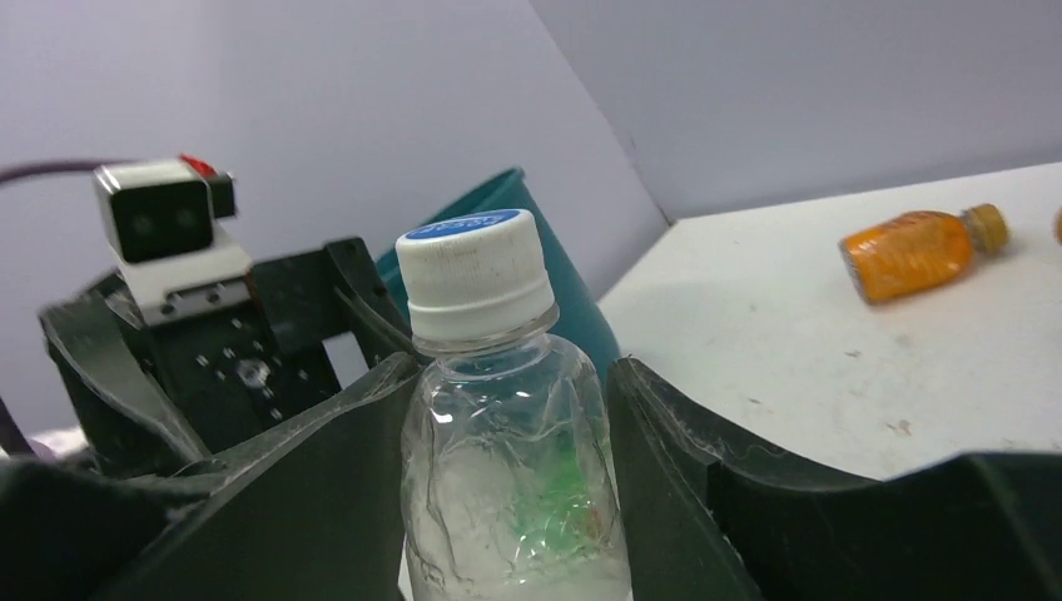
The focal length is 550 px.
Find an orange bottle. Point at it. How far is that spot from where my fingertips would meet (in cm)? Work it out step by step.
Where the fingertips would meet: at (515, 366), depth ~ 14.9 cm
Orange bottle: at (914, 253), depth ~ 46.1 cm
Forward = object depth - fingertip depth = 46.1 - 14.9 = 31.2 cm
Right of the fingertips ~ 33.6 cm
Down from the fingertips ~ -5.8 cm
Distance = sqrt(forward**2 + right**2 + down**2) = sqrt(31.2**2 + 33.6**2 + (-5.8)**2) = 46.2 cm
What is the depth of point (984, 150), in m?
0.554
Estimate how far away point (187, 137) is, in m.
0.649
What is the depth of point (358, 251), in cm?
29.5
